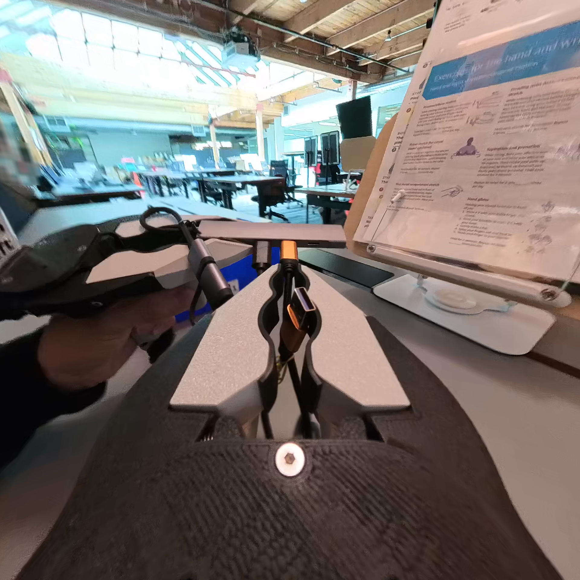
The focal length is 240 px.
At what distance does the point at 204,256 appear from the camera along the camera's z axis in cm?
14.6

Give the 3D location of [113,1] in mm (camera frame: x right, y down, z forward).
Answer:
(-2549, -4163, 3513)

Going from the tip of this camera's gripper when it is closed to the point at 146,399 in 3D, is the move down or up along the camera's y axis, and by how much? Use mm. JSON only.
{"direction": "down", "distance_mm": 43}

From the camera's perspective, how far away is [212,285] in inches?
5.15

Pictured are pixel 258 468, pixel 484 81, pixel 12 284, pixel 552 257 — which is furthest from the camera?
pixel 484 81

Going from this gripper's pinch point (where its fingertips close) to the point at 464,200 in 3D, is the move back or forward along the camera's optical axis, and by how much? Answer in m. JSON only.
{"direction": "forward", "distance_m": 0.148}

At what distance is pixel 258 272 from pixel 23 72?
7349 millimetres

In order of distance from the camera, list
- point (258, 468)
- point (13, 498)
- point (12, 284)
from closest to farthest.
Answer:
point (258, 468), point (12, 284), point (13, 498)

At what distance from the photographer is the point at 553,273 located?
0.236 metres

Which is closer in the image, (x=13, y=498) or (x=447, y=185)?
(x=13, y=498)

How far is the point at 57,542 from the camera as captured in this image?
42 millimetres

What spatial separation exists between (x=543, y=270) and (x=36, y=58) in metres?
7.441

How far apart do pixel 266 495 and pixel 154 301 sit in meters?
0.163

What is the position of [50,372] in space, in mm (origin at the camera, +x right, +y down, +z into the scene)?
(-173, 60, 176)

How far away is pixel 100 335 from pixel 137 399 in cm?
14.5

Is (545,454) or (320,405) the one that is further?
(545,454)

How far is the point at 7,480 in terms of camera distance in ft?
0.635

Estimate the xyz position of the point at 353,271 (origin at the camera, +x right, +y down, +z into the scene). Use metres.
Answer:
(0.143, -0.042, 0.548)

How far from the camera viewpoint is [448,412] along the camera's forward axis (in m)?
0.062

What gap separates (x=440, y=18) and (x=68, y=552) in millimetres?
610

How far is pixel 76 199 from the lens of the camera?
2.322m

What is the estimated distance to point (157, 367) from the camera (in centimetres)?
7.3

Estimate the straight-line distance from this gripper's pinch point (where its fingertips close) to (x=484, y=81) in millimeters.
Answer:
378

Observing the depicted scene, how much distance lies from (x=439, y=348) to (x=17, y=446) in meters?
0.434

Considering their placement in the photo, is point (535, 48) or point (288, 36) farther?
point (288, 36)

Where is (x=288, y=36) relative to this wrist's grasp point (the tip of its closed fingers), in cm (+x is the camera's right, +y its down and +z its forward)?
(-3.4, -516.3, 480.9)

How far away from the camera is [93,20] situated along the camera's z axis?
3942mm
